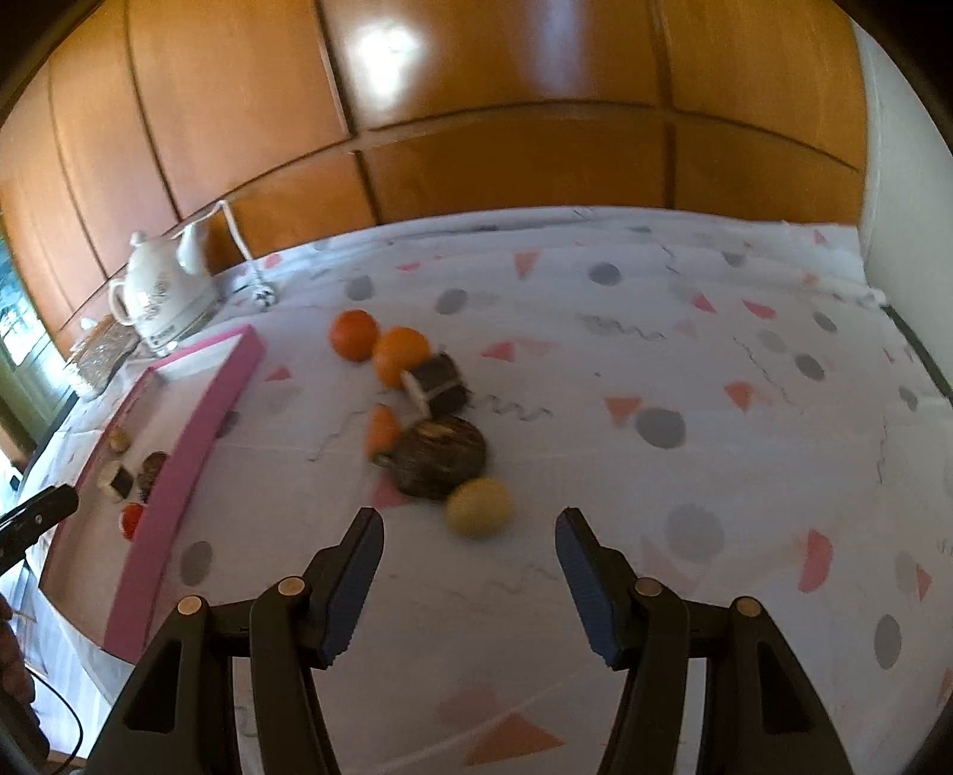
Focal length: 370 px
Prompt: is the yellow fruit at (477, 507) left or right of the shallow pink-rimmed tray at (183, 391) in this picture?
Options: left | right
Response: right

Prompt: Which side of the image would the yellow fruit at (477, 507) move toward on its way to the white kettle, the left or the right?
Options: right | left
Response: left

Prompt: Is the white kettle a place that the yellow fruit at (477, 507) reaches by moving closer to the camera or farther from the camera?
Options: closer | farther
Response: farther

